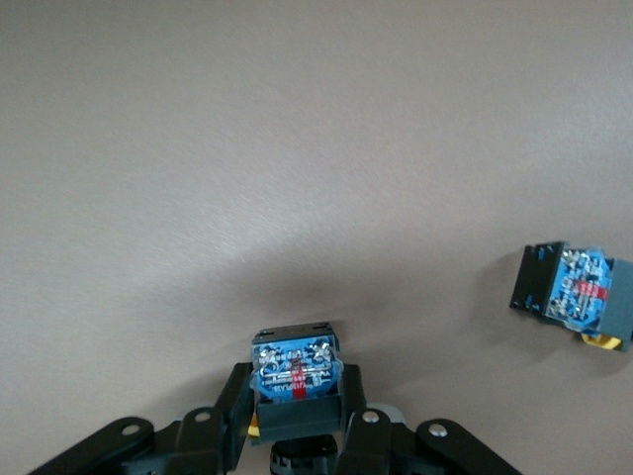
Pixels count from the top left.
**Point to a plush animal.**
I don't see any plush animal in this image.

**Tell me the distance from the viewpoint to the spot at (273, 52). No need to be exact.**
Approx. 19 cm.

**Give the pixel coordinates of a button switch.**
(295, 380)

